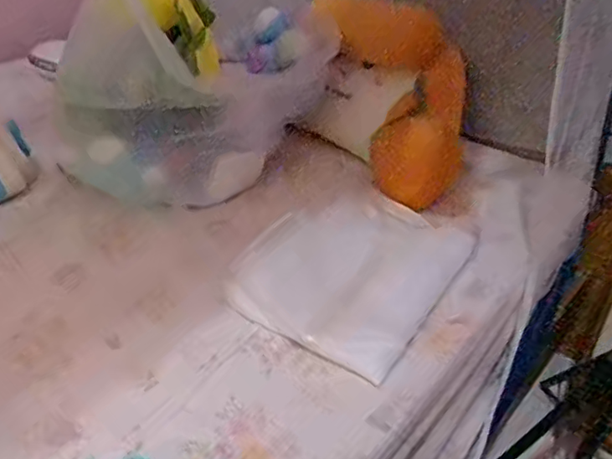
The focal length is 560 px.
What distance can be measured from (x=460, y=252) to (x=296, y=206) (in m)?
0.285

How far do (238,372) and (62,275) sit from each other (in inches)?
12.76

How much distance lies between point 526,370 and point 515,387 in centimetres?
5.1

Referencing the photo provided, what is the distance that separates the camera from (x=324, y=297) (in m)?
0.712

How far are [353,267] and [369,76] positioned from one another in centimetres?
43.5

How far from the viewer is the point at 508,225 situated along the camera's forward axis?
0.935m

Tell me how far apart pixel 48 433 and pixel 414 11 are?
72.1 centimetres

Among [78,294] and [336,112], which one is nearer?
[78,294]

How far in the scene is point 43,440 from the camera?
1.874ft

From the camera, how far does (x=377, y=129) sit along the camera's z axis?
1.078 meters

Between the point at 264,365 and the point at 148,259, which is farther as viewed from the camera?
the point at 148,259

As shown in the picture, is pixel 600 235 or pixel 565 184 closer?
pixel 600 235

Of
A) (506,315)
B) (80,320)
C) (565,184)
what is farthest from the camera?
(565,184)

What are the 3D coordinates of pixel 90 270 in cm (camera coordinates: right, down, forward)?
(-31.2, 6.0, 81.5)

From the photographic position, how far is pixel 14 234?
0.880 meters

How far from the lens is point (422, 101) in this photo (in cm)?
94.9

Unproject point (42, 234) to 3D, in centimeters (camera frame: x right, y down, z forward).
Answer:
(-41.4, 0.7, 88.3)

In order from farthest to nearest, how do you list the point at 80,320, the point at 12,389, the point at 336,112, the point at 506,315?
the point at 336,112
the point at 506,315
the point at 80,320
the point at 12,389

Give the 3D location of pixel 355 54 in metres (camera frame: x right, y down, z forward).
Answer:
(0.088, -0.312, 1.002)

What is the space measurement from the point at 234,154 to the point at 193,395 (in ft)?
1.375

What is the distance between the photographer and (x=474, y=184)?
0.946 meters

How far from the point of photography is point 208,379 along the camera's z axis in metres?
0.649

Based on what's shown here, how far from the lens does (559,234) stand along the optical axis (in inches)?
42.73
